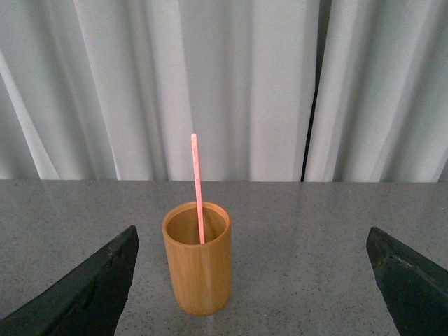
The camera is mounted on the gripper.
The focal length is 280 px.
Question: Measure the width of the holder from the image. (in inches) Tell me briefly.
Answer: Close to 2.9 inches.

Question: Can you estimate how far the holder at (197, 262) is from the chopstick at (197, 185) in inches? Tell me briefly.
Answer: 3.7 inches or so.

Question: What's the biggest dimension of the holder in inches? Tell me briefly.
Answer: That's around 5.6 inches.

